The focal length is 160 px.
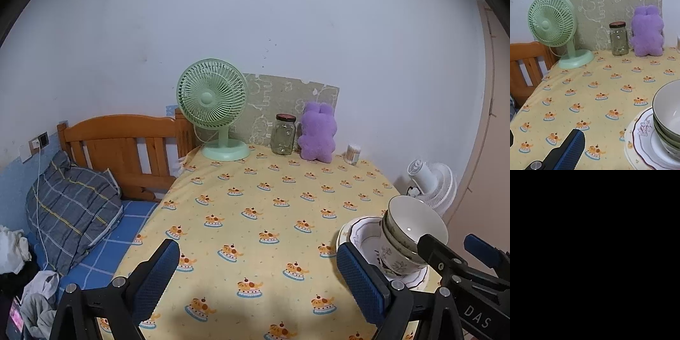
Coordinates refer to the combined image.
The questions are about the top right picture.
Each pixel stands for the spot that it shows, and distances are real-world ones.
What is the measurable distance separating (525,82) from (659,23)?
2.916ft

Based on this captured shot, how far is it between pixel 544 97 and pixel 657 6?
590 millimetres

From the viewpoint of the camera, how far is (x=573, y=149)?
0.324 feet

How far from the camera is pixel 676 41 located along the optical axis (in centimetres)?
68.5

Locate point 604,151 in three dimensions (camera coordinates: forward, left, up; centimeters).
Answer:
(31.5, -1.3, -13.6)

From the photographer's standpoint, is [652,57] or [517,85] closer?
[652,57]

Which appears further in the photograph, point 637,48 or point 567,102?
point 637,48

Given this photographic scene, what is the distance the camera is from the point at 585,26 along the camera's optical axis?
0.761m

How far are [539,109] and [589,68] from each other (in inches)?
10.33

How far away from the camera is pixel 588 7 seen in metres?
0.707

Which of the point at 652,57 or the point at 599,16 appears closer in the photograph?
the point at 652,57

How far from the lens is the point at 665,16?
63.9 centimetres

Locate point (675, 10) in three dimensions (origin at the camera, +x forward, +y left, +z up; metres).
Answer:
(0.611, -0.339, 0.343)

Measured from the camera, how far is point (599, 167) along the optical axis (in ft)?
0.940

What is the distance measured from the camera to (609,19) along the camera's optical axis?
0.717 metres

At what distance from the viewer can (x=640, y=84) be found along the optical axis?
1.602 ft

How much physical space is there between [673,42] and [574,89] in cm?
50.9
